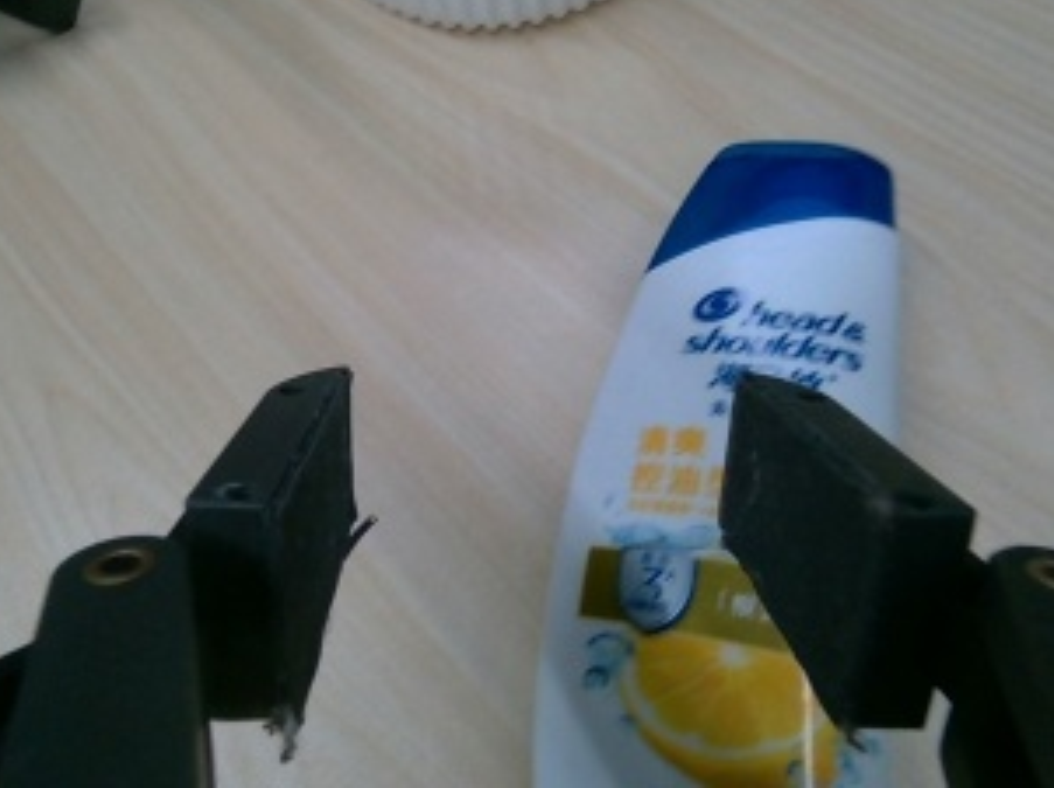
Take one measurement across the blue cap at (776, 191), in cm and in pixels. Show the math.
Actual span: about 4.5 cm
Edges: (681, 208), (888, 172)
Span in pixels = sqrt((888 - 681)^2 + (208 - 172)^2) = 210 px
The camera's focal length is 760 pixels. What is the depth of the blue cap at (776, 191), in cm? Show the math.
Distance from the camera = focal length * actual span / span in pixels = 760 * 4.5 / 210 = 16.3 cm
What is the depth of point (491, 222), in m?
0.21
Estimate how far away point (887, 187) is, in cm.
16.6
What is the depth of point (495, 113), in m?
0.23
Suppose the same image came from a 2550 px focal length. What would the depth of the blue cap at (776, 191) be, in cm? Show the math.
Distance from the camera = focal length * actual span / span in pixels = 2550 * 4.5 / 210 = 54.6 cm
